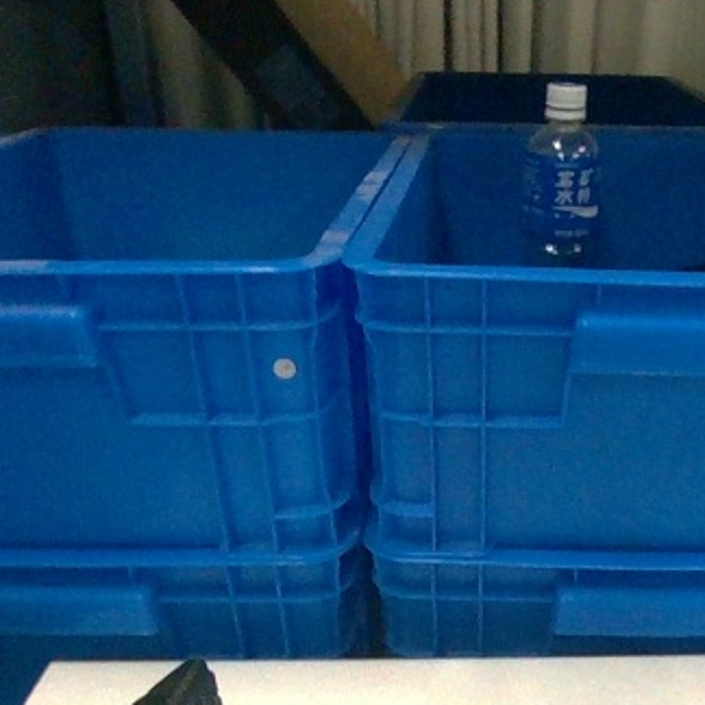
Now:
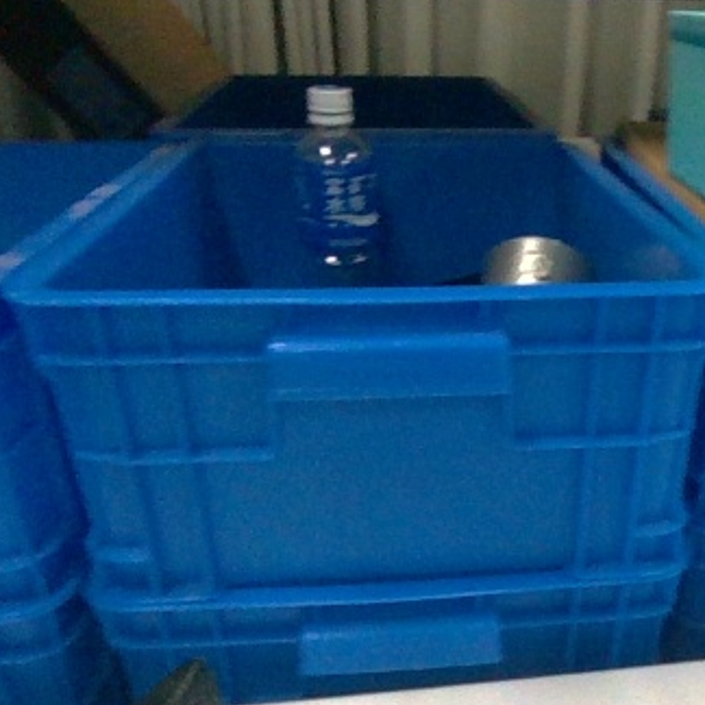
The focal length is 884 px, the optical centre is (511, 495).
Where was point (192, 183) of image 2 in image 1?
[430, 172]
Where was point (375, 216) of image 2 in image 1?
[595, 208]
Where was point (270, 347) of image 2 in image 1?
[579, 322]
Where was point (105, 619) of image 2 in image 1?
[381, 567]
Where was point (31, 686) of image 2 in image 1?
[308, 626]
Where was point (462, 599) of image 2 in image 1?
out of view
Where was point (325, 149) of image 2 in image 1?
[556, 142]
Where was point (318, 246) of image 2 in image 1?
[541, 236]
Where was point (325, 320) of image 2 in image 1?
[631, 300]
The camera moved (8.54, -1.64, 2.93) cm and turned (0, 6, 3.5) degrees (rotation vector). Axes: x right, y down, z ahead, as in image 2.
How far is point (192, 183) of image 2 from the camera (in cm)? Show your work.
Same point in image 1: (430, 172)
Lens distortion: small
Without the rotation = (430, 172) rotated by (0, -6, -3.5) degrees = (315, 175)
Disparity in x = 315 - 192 = 123 px
Pixels from centre = 315 - 511 = -196 px
Depth = (focal length × move right - pixels from centre × move ahead) / disparity = (884 × 8.54 - (-196) × 2.93) / 123 = (7549.36 - (-574.28)) / 123 = 8123.64 / 123 = 66.0 cm
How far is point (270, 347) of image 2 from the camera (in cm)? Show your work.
Same point in image 1: (579, 322)
Lens distortion: small
Without the rotation = (579, 322) rotated by (0, -6, -3.5) degrees = (476, 321)
Disparity in x = 476 - 270 = 206 px
Pixels from centre = 476 - 511 = -35 px
Depth = (focal length × move right - pixels from centre × move ahead) / disparity = (884 × 8.54 - (-35) × 2.93) / 206 = (7549.36 - (-102.55)) / 206 = 7651.91 / 206 = 37.1 cm
